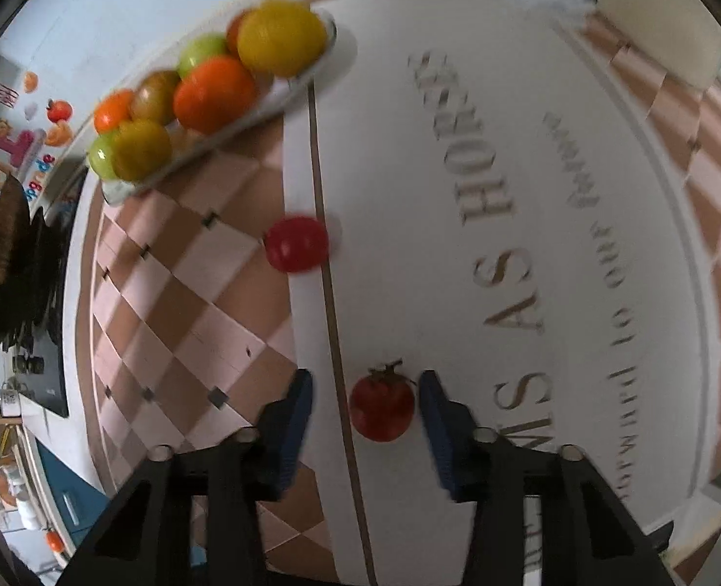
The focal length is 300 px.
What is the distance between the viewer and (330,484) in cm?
13.9

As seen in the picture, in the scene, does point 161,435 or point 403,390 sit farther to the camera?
point 161,435

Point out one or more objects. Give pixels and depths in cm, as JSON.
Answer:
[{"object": "stem", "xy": [388, 371], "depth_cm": 13.2}]

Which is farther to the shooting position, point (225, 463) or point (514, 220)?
point (514, 220)

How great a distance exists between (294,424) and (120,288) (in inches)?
9.71

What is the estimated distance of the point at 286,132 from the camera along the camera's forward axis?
184 millimetres

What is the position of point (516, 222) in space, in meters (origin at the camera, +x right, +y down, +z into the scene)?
(0.079, -0.036, 0.135)

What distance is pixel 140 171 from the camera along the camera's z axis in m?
0.181

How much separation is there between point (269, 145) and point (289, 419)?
0.179m

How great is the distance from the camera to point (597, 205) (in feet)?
0.400

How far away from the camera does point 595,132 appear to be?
126 millimetres

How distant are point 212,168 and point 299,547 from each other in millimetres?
275

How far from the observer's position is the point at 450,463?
70mm

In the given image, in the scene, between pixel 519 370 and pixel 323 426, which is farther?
pixel 323 426

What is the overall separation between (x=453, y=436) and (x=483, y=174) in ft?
0.427

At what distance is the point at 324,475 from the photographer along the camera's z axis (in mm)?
141

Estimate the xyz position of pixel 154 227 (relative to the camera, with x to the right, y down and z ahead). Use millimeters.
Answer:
(-178, -58, 211)

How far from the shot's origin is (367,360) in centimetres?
14.5
